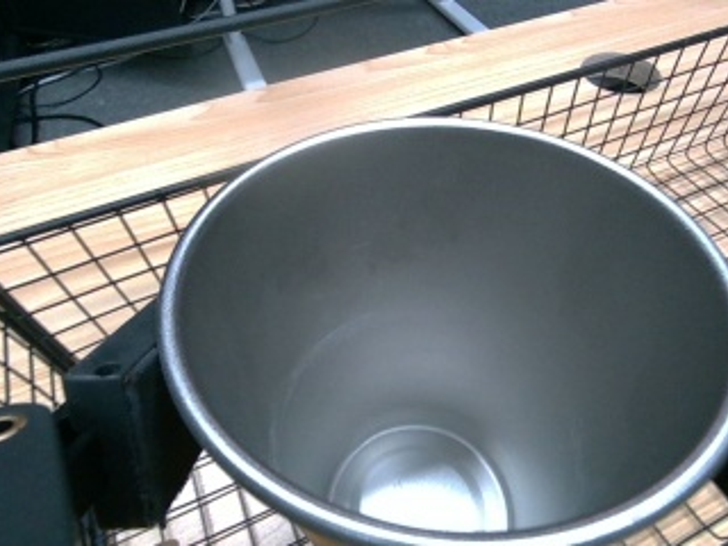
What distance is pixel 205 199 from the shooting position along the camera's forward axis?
0.26 metres

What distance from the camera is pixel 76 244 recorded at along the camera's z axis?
0.24 meters

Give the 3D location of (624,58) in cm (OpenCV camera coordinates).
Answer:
(10.1, -8.3, 18.7)

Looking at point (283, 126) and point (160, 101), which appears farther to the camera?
point (160, 101)

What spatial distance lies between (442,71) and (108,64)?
5.252ft

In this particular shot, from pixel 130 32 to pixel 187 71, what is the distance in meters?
0.18

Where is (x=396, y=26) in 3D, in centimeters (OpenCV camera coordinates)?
(11.1, -82.5, 164.3)

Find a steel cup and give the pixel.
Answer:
(447, 342)

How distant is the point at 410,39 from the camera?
158.2cm

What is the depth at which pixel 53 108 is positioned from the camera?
4.730ft

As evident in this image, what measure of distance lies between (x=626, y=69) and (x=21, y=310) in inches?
13.91

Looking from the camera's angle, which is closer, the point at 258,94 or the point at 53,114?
the point at 258,94

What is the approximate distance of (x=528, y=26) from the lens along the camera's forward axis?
1.154 feet

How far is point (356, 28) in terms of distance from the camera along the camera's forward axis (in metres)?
1.65

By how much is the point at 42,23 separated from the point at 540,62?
169.4 centimetres

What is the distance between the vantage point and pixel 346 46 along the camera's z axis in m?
1.57

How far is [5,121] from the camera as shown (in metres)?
1.28

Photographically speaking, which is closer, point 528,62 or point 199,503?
point 199,503
